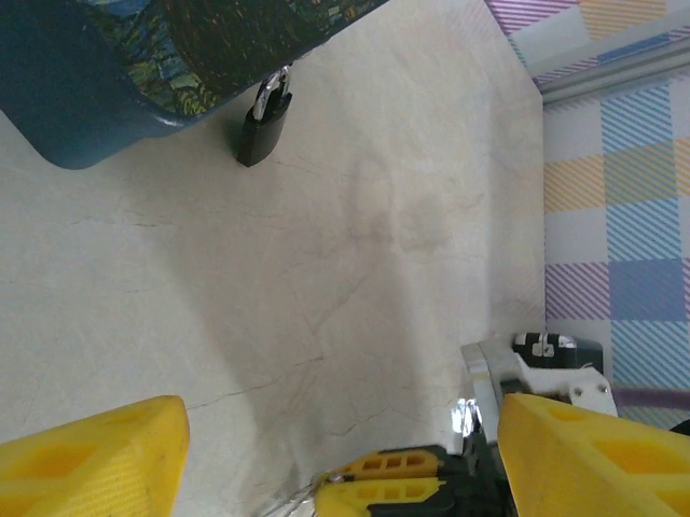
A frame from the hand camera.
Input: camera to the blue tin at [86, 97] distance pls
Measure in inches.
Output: 4.3 in
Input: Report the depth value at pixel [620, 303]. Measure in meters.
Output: 0.613 m
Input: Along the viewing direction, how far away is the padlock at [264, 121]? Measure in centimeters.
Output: 19.0 cm
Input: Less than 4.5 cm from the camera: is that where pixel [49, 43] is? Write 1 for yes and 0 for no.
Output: 0
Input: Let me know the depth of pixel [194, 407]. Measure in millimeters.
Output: 187 mm
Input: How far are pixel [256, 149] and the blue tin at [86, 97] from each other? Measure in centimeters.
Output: 9.7 cm
